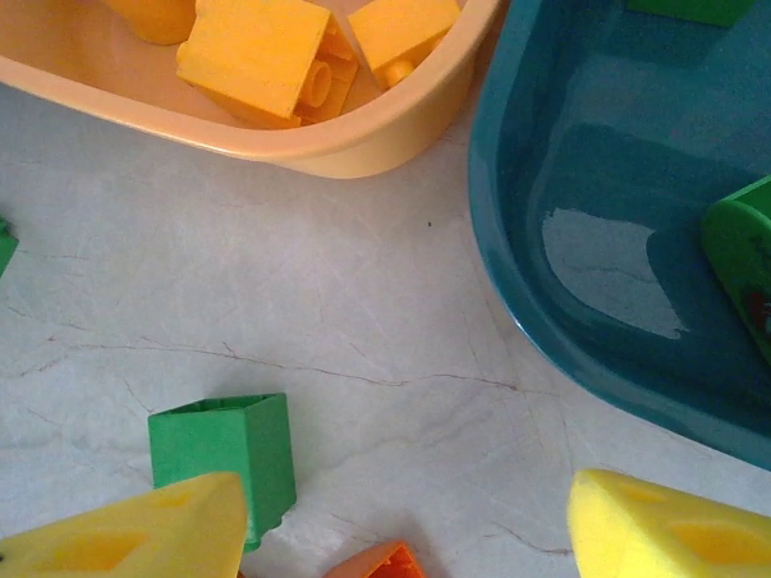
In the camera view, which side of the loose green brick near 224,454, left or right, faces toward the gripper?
right
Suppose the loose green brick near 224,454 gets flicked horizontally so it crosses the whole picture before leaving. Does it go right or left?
right
